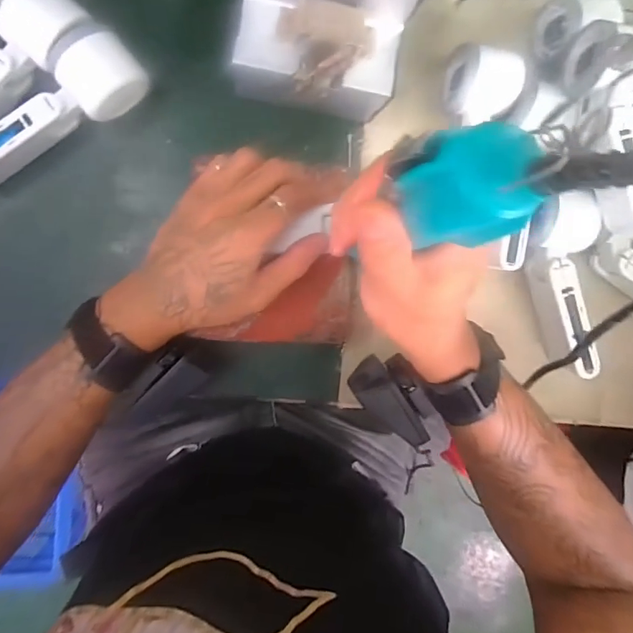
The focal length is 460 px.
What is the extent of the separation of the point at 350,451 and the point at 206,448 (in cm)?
15.9

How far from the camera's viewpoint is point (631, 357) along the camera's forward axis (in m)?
0.458

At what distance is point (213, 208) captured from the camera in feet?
0.989

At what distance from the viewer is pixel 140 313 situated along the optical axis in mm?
314

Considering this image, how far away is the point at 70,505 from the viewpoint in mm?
703

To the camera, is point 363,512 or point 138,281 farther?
point 363,512

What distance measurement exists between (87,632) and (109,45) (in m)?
0.380

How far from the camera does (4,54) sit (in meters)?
0.302

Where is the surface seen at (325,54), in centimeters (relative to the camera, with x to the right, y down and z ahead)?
(0.6, -18.8, 29.8)

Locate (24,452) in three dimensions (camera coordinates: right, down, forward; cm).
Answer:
(-18.9, 8.2, 31.2)

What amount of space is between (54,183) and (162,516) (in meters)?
0.345

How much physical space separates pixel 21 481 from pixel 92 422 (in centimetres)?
5.2

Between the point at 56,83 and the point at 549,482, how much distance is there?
0.448m

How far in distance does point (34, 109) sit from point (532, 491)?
435 millimetres

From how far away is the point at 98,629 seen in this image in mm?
301

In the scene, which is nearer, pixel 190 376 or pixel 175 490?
pixel 190 376

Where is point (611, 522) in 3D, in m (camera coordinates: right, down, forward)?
(0.193, 0.128, 0.343)

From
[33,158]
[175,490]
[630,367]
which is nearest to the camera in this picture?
[33,158]

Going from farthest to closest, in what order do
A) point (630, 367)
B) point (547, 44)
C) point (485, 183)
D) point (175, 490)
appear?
1. point (175, 490)
2. point (630, 367)
3. point (547, 44)
4. point (485, 183)

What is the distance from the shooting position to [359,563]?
49.2cm

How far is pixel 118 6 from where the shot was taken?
346 millimetres

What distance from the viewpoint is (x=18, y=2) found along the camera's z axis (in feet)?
0.937
